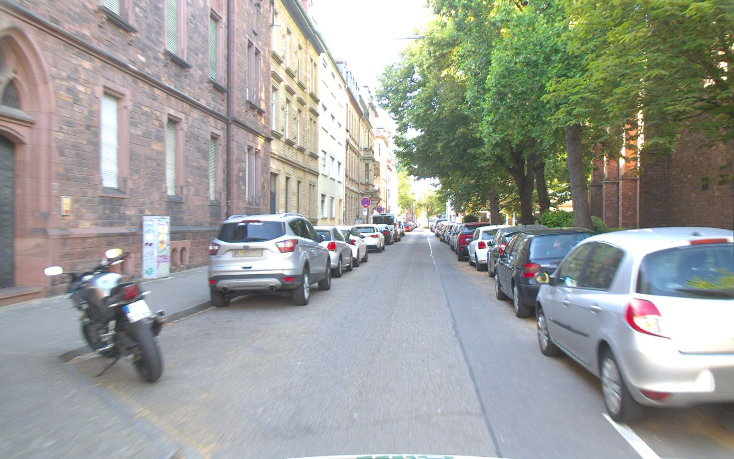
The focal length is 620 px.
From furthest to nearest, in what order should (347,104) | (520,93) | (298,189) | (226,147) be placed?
1. (347,104)
2. (298,189)
3. (226,147)
4. (520,93)

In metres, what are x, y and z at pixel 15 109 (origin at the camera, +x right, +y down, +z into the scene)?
(-6.30, -1.94, 10.88)

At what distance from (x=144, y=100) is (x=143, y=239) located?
317cm

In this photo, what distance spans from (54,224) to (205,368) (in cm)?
590

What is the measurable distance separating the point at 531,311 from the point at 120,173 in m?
9.37

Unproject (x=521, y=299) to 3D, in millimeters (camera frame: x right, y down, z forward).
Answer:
(2537, 1200, 10530)

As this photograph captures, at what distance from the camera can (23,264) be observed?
10.9m

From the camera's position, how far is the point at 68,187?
1151cm

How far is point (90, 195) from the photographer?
12320mm

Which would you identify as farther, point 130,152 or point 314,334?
point 130,152

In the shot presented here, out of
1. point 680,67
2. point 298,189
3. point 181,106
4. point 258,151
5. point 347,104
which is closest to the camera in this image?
point 680,67

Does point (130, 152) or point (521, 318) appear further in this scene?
point (130, 152)

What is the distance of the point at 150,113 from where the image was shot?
1504 centimetres

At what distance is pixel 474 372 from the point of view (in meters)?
6.65

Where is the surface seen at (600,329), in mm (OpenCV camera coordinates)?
(2025, 880, 5494)

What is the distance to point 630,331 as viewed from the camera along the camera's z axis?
482 centimetres

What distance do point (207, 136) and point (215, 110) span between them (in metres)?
1.05

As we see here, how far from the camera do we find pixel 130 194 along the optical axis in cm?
1390

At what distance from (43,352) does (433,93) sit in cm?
2824

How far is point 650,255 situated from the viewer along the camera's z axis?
4.98 m

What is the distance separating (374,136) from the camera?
79.9 metres

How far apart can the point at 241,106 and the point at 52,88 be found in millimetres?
10661

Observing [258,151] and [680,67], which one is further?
[258,151]
